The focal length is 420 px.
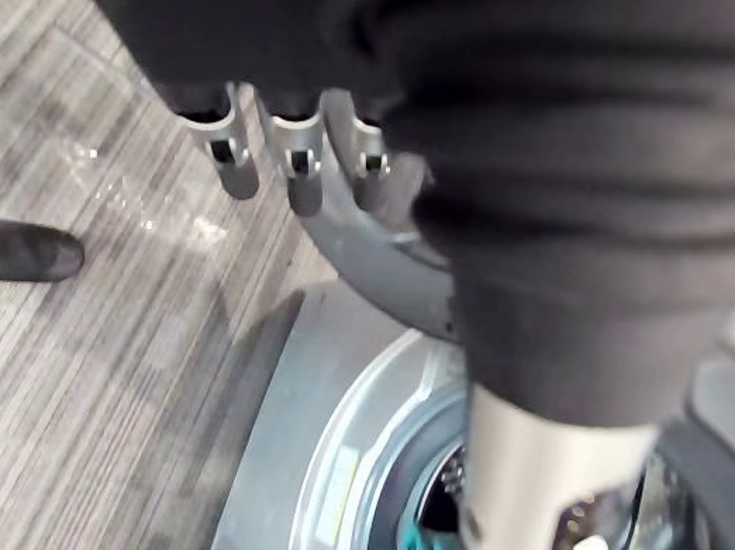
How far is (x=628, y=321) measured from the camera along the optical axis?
54mm

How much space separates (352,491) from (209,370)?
0.942 feet

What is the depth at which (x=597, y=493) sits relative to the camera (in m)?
0.07

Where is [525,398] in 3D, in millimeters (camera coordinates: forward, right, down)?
(66, 25, 19)

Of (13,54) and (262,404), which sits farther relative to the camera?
(262,404)

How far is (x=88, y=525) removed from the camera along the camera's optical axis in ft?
1.71

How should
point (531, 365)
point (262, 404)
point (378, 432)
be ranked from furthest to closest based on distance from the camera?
point (262, 404) → point (378, 432) → point (531, 365)

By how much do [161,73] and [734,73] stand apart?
0.08m

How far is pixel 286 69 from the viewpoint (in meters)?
0.07

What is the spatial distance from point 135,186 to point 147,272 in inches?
4.64

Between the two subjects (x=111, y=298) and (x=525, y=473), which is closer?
(x=525, y=473)

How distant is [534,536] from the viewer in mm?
76

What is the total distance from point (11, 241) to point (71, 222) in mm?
64

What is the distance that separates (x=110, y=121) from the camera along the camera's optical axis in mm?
561

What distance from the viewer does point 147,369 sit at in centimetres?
57.1

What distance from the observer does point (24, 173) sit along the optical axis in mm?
503

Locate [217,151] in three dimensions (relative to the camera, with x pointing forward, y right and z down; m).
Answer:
(0.149, -0.053, -0.044)

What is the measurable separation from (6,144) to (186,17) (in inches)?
23.41

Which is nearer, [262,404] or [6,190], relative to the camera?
[6,190]

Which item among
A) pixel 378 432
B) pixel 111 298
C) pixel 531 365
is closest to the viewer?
pixel 531 365

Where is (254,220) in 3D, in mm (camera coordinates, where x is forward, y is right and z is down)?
(677, -182, -88)

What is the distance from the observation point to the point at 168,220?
59.8 centimetres

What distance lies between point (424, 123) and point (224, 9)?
0.04 m
